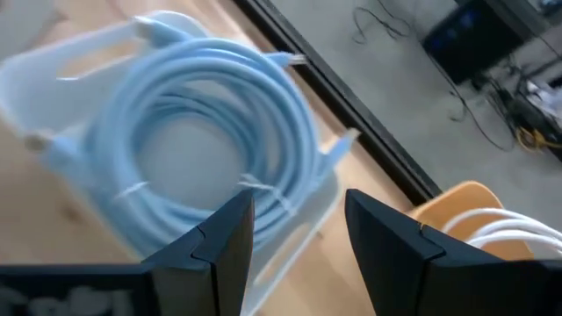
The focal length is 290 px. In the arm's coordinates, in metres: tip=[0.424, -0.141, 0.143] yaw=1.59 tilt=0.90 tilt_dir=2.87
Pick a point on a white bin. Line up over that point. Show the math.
White bin: pixel (49, 102)
Spot straight below the gripper: (227, 260)
Offset right in the picture ≈ -0.134 m
Offset up in the picture ≈ 0.079 m
Picture right, in the arm's axes = (cos(yaw), sin(yaw)) = (cos(1.59), sin(1.59)) = (-0.019, 1.000)
Picture up, in the arm's axes = (-sin(yaw), cos(yaw)) = (-1.000, -0.019)
Move = offset right × picture right + offset up × picture up = -0.134 × (-0.019, 1.000) + 0.079 × (-1.000, -0.019) = (-0.076, -0.136) m
Goal = tip + move = (0.424, -0.141) + (-0.076, -0.136) = (0.348, -0.277) m
Length of the move = √((-0.076)² + (-0.136)²) = 0.156 m
Lined up before moving (within 0.02 m)? 0.156 ≥ 0.02, so no
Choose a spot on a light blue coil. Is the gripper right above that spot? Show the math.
Light blue coil: pixel (153, 99)
Spot straight below the gripper: (227, 260)
Offset right in the picture ≈ -0.072 m
Offset up in the picture ≈ 0.078 m
Picture right, in the arm's axes = (cos(yaw), sin(yaw)) = (cos(1.59), sin(1.59)) = (-0.019, 1.000)
Picture up, in the arm's axes = (-sin(yaw), cos(yaw)) = (-1.000, -0.019)
Move = offset right × picture right + offset up × picture up = -0.072 × (-0.019, 1.000) + 0.078 × (-1.000, -0.019) = (-0.077, -0.073) m
Goal = tip + move = (0.424, -0.141) + (-0.077, -0.073) = (0.347, -0.214) m
Length of the move = √((-0.077)² + (-0.073)²) = 0.106 m
Lined up (within 0.02 m)? 0.106 ≥ 0.02, so no
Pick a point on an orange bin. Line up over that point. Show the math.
Orange bin: pixel (469, 197)
Spot straight below the gripper: (227, 260)
Offset right in the picture ≈ 0.229 m
Offset up in the picture ≈ 0.066 m
Picture right, in the arm's axes = (cos(yaw), sin(yaw)) = (cos(1.59), sin(1.59)) = (-0.019, 1.000)
Picture up, in the arm's axes = (-sin(yaw), cos(yaw)) = (-1.000, -0.019)
Move = offset right × picture right + offset up × picture up = 0.229 × (-0.019, 1.000) + 0.066 × (-1.000, -0.019) = (-0.070, 0.228) m
Goal = tip + move = (0.424, -0.141) + (-0.070, 0.228) = (0.354, 0.087) m
Length of the move = √((-0.070)² + 0.228²) = 0.239 m
Lined up before moving (within 0.02 m)? 0.239 ≥ 0.02, so no
